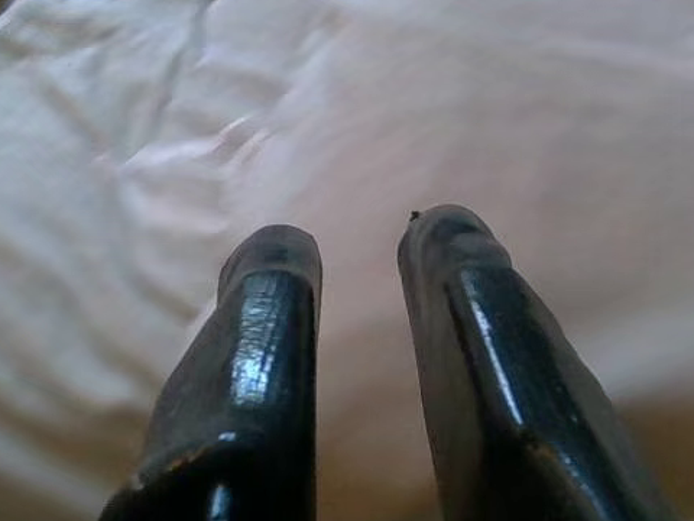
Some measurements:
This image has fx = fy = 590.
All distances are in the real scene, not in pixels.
How far is point (x=33, y=434) to point (x=71, y=203)? Tell me briefly. About 11.9 centimetres.
I need to know which of point (x=470, y=268) and point (x=33, y=434) is farther from the camera. Tell me briefly. My answer is point (x=33, y=434).
How far apart, point to point, are point (x=470, y=268) and point (x=260, y=128)? Tell me briefly. That's roughly 27.2 centimetres.
Note to self: check how much farther point (x=71, y=203) is from the camera than point (x=461, y=129). Tell me briefly. Just about 16.8 centimetres.
How far off is point (x=260, y=128) from whoever took this picture? Tell me briefly. It's roughly 32.5 centimetres from the lens.
how far between point (x=606, y=190) and point (x=566, y=102)
Tell me briefly. Straight line: 2.5 centimetres.
From where this photo was taken, how far away is point (x=566, y=102)? Tell me briefly. It's roughly 13.9 centimetres from the lens.
